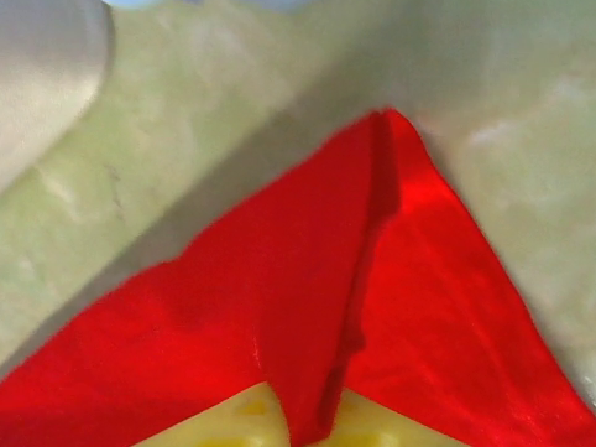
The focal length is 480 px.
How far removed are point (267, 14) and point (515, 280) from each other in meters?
0.13

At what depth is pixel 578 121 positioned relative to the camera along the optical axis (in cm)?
14.2

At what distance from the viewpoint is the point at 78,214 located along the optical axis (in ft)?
0.79

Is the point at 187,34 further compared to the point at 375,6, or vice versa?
the point at 187,34

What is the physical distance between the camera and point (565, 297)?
152 millimetres

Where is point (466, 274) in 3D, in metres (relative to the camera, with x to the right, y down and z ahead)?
(0.056, 0.017, 0.161)

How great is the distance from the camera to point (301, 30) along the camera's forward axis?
0.17 meters

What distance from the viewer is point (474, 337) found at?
0.16 metres

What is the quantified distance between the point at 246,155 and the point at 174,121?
0.124 ft

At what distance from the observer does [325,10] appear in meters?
0.17

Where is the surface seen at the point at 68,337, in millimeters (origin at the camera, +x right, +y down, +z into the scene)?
(-116, 58, 240)

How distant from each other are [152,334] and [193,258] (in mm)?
41

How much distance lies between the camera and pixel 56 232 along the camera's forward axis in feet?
0.82

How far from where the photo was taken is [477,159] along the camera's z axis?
0.16 meters

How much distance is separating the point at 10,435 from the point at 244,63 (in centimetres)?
25.0

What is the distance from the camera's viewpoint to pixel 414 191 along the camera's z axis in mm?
162

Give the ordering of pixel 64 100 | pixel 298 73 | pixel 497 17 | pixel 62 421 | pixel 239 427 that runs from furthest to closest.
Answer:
pixel 62 421
pixel 64 100
pixel 298 73
pixel 497 17
pixel 239 427

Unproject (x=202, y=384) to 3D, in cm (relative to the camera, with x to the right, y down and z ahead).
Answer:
(-4.1, 6.9, 20.6)

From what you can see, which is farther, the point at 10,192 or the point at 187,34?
the point at 10,192

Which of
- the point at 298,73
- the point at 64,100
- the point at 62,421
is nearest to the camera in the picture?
the point at 298,73

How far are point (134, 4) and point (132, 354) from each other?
0.535 feet

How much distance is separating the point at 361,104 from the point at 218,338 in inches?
4.25

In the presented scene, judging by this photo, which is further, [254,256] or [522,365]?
[254,256]
